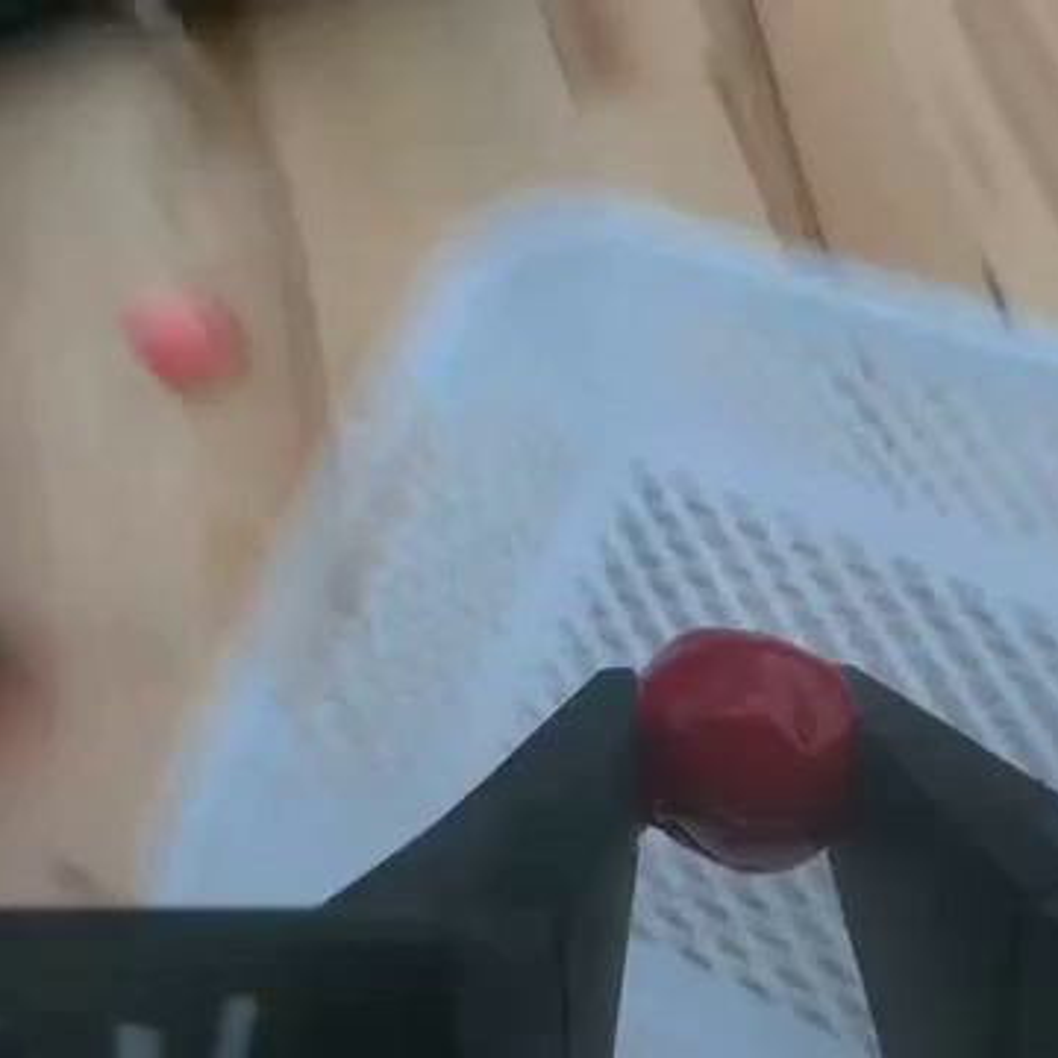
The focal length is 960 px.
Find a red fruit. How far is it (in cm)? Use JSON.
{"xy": [747, 715], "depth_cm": 8.8}
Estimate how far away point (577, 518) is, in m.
0.244
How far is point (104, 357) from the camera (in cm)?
28.8
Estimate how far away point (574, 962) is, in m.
0.062
